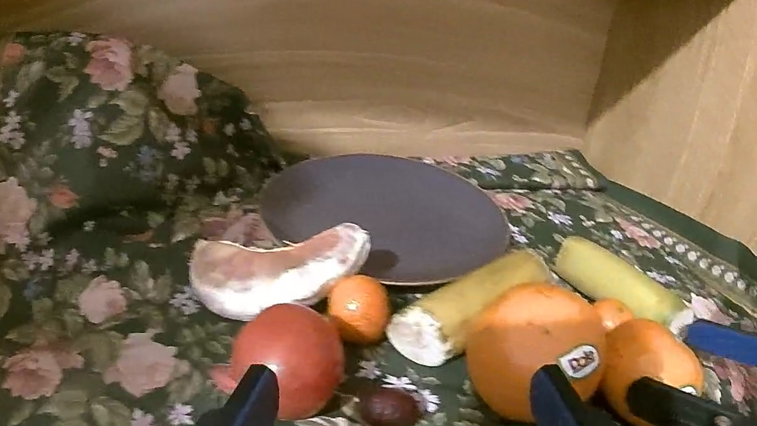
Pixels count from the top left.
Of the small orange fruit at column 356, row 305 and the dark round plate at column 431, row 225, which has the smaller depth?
The small orange fruit.
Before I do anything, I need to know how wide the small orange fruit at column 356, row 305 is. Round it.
3 cm.
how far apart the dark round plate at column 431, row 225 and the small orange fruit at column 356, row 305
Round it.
14 cm.
